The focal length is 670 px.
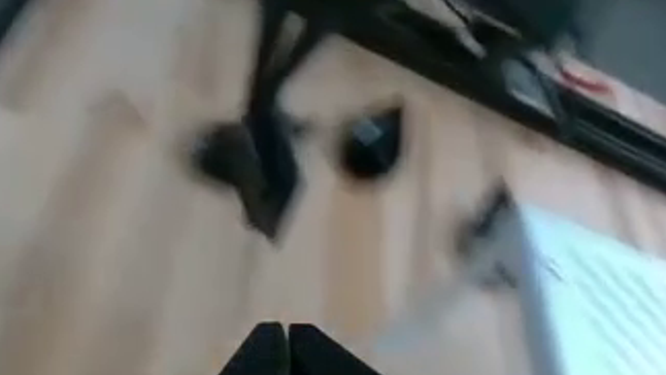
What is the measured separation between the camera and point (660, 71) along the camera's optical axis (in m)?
3.49

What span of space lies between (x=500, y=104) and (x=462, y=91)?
3.8 centimetres

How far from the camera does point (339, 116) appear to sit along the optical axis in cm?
53.2

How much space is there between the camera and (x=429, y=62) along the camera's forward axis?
0.63 metres

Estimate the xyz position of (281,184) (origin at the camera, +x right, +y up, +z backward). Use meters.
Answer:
(-0.024, 0.001, -0.304)

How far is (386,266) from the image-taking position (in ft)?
1.48

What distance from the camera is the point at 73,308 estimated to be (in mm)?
317

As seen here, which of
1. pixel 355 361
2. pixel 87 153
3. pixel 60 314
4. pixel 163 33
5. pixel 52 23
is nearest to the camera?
pixel 355 361

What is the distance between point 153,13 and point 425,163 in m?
0.24

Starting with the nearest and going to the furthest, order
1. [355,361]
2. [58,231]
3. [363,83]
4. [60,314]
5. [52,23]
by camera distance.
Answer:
[355,361]
[60,314]
[58,231]
[52,23]
[363,83]

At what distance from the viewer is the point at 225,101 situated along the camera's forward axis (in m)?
0.47

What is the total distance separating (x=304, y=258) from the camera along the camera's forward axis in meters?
0.42

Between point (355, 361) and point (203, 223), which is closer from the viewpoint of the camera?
point (355, 361)

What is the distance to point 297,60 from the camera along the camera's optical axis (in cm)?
28.6

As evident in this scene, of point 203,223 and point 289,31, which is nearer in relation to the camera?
point 289,31

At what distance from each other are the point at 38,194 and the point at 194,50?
189 mm

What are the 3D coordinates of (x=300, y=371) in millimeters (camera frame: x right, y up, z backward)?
(-4, -24, -86)

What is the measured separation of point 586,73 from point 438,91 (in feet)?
0.87

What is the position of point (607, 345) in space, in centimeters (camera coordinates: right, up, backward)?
(9.6, -5.6, -25.0)

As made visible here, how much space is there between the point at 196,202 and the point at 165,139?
0.05 meters

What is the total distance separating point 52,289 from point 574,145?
1.717 feet

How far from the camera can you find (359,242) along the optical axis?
1.489 ft

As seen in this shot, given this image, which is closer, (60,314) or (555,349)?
(555,349)
